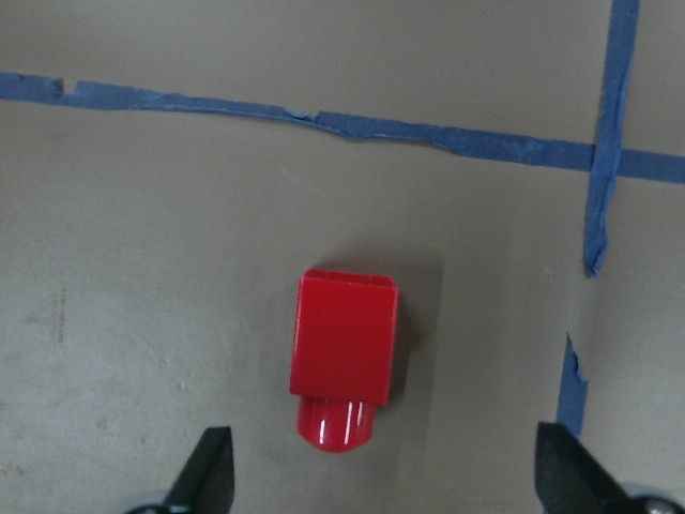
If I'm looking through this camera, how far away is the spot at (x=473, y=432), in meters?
Approximately 0.187 m.

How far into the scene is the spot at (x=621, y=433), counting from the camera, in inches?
Approximately 7.3 in.

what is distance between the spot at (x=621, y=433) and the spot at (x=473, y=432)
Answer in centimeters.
Approximately 5.6 cm.

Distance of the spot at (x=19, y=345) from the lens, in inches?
Approximately 7.4 in.

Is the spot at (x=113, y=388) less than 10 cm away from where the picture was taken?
No.

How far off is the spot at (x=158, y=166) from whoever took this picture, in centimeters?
Approximately 18.4 cm.

